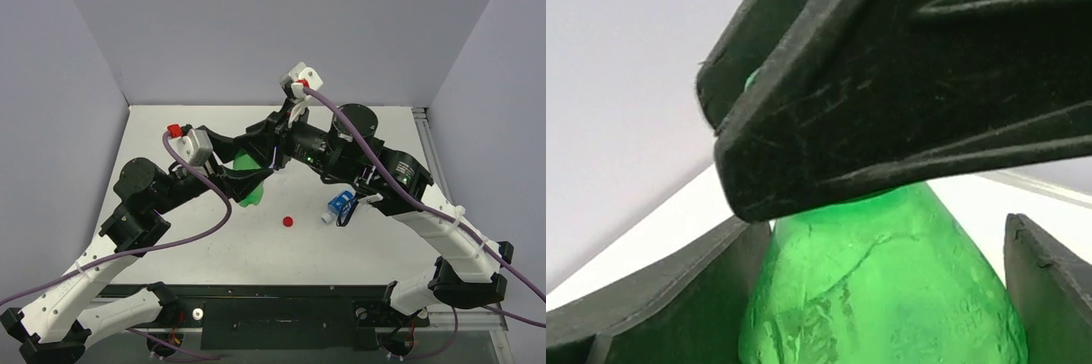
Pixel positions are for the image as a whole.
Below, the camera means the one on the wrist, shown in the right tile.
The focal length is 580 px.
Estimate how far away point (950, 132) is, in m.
0.081
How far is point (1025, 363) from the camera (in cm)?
11.3
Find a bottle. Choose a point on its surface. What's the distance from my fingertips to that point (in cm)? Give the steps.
Where the fingertips would meet: at (886, 223), depth: about 14.9 cm
Bottle: at (885, 352), depth: about 9.8 cm
Forward = object depth - fingertip depth = 9.8 - 14.9 = -5.1 cm
Right of the fingertips: about 0.1 cm
Down from the fingertips: about 1.6 cm
Straight-line distance = sqrt(forward^2 + right^2 + down^2) = sqrt((-5.1)^2 + 0.1^2 + 1.6^2) = 5.3 cm
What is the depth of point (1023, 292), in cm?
12.5
